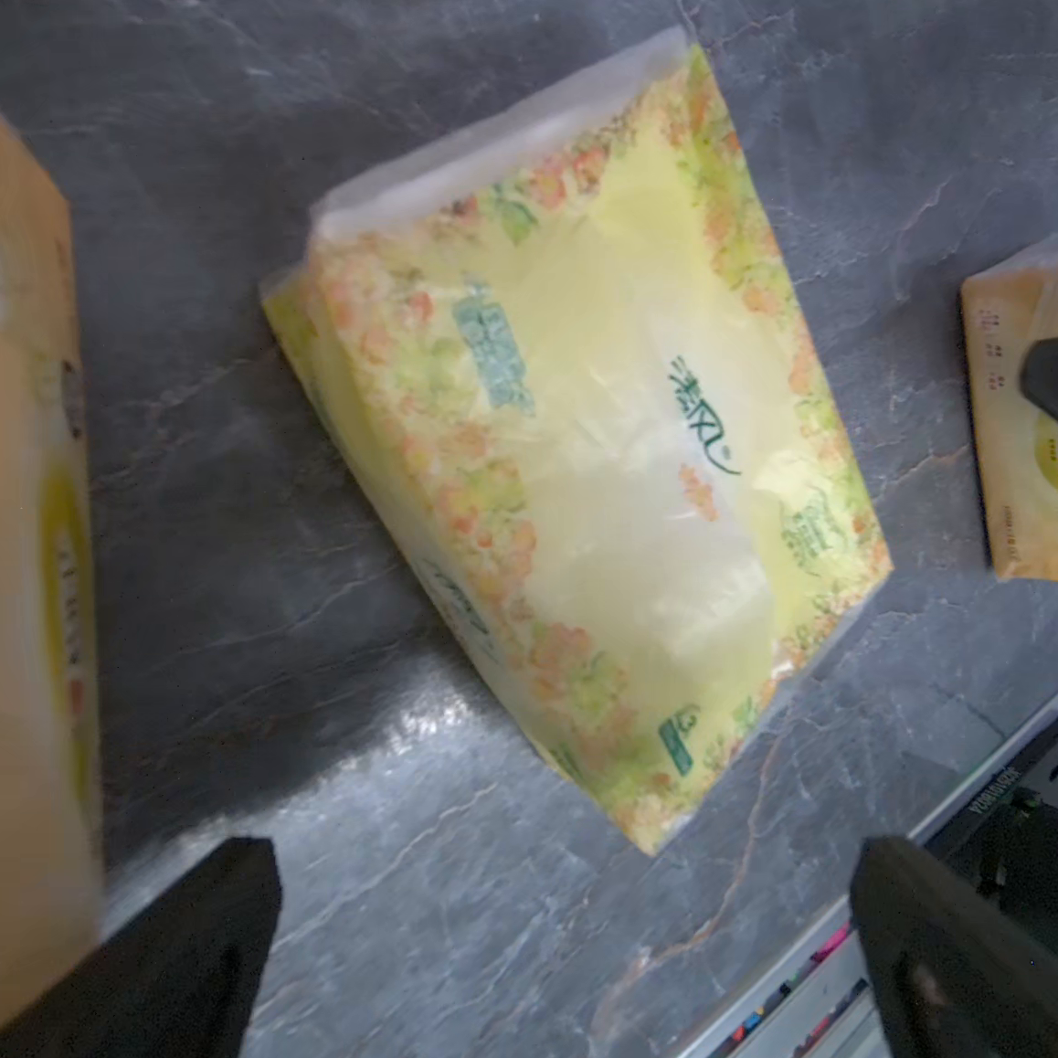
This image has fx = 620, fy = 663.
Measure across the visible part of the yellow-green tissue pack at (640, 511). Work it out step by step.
Actual size ≈ 12.6 cm
Opposite edges: (460, 131), (747, 737)
Size in the image = √((747 − 460)² + (737 − 131)²) = 671 px
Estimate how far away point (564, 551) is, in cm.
10.6
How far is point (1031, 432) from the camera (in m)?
0.24
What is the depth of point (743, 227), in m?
0.13
